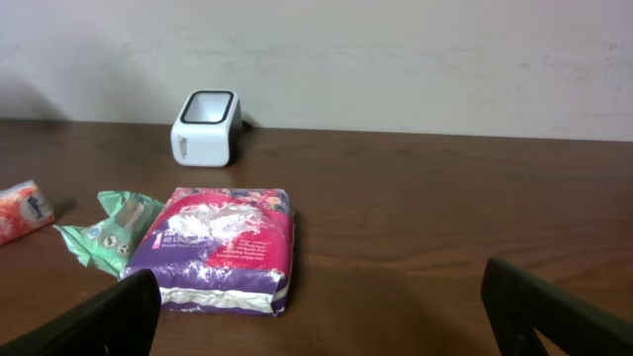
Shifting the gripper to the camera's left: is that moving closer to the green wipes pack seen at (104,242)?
yes
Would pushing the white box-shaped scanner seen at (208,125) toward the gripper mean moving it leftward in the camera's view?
no
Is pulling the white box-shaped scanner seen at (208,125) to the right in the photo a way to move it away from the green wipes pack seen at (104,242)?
yes
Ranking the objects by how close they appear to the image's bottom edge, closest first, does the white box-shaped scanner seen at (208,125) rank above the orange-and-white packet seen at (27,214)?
no
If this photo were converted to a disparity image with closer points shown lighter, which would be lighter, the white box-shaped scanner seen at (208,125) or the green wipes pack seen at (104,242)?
the green wipes pack
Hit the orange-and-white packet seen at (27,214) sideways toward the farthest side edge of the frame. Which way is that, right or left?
right
